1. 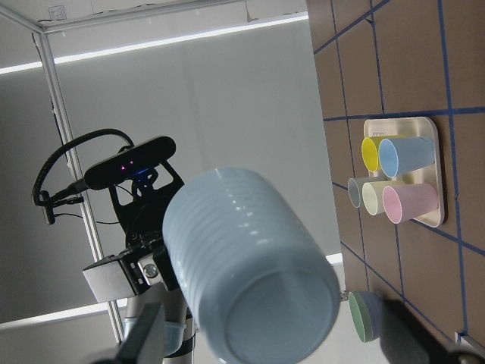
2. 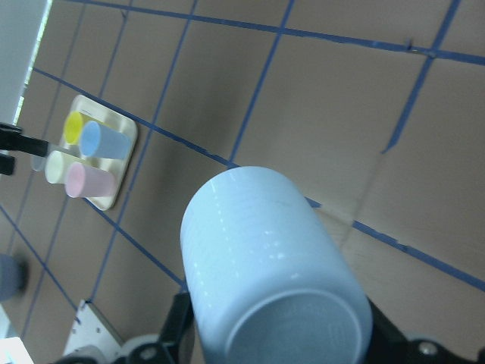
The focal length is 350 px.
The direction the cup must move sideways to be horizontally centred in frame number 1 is left.
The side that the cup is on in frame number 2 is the left.
